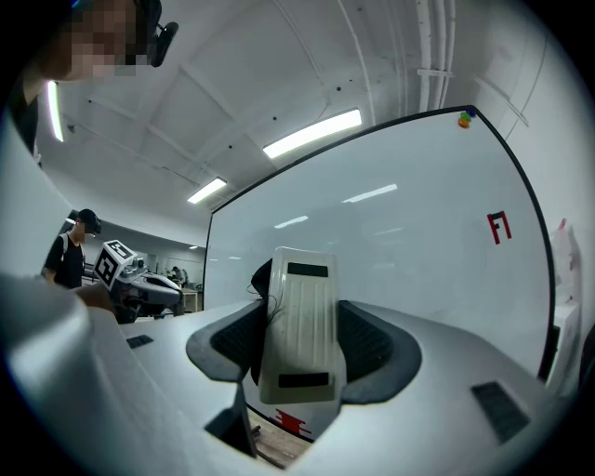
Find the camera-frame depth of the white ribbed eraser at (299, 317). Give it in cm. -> That's 9 centimeters.
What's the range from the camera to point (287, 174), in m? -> It's about 0.46 meters away.
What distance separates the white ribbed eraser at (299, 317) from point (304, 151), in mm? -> Roughly 3162 millimeters in a straight line.
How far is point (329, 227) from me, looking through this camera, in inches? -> That's 13 inches.
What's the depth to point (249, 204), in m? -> Around 0.55 meters.
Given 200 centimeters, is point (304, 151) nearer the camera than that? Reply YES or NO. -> NO
